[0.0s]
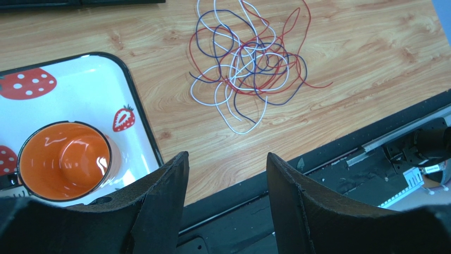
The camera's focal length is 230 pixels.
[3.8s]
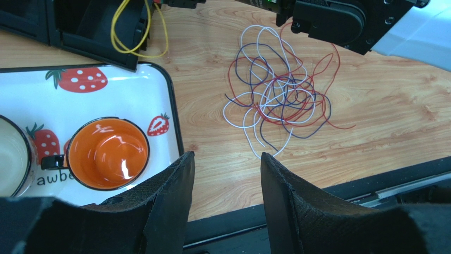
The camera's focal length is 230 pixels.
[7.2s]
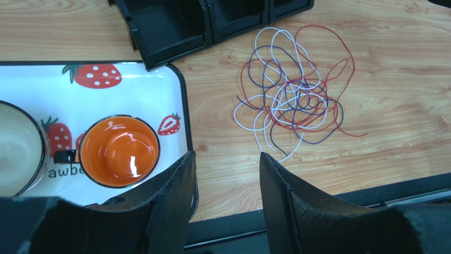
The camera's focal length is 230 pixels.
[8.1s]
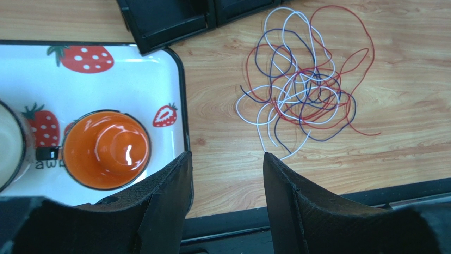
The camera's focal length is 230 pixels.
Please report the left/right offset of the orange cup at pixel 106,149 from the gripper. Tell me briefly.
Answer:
That's 16.8 cm to the left.
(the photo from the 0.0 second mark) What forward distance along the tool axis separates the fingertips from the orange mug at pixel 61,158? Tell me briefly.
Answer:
About 8.1 cm.
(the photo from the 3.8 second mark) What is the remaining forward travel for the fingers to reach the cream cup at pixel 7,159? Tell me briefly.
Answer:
7.7 cm ahead.
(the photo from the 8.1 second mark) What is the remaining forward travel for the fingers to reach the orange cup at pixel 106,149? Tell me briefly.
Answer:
Roughly 9.5 cm ahead of the tips.
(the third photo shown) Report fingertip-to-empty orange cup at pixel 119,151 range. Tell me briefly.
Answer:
Something like 24.6 cm.
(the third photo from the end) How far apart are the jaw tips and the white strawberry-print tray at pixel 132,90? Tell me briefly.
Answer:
Around 28.3 cm, I'd say.
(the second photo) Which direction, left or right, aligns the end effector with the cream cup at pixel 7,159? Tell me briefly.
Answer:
Confirmed: left.
